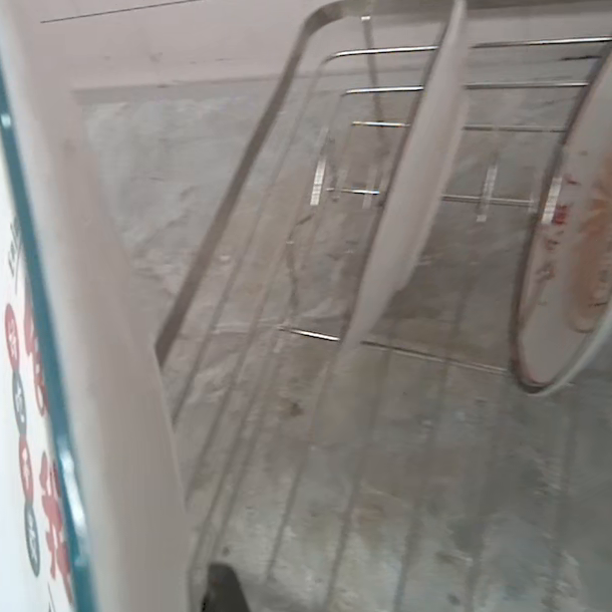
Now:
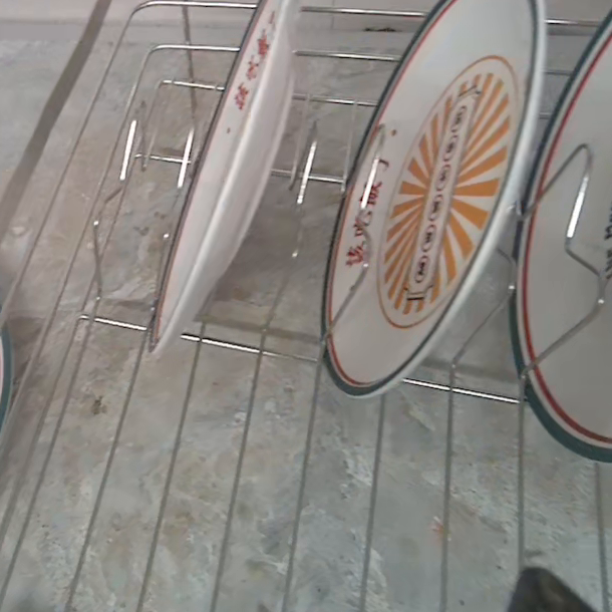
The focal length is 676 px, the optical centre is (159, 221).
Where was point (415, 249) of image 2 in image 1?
[598, 259]
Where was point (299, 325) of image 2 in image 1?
[489, 341]
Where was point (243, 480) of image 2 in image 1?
[433, 480]
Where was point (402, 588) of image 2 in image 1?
[601, 594]
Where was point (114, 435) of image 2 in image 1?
[310, 435]
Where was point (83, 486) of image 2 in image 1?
[284, 475]
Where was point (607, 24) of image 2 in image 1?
out of view
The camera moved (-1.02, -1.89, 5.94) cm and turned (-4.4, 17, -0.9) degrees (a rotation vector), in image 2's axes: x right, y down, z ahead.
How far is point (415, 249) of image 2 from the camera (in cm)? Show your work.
In image 1: (598, 259)
Lens distortion: small
Without the rotation = (598, 259) rotated by (4.4, -17, 0.9) degrees = (352, 210)
Disparity in x = 352 - 415 = -63 px
Pixels from centre = 352 - 159 = 193 px
Depth = (focal length · move right - pixels from centre · move ahead) / disparity = (676 · (-1.02) - 193 · 5.94) / (-63) = (-689.52 - 1146.42) / (-63) = -1835.94 / (-63) = 29.1 cm
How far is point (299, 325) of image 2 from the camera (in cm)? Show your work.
In image 1: (489, 341)
Lens distortion: small, but non-square pixels can throw off triangulation
Depth by eye ≈ 37.2 cm
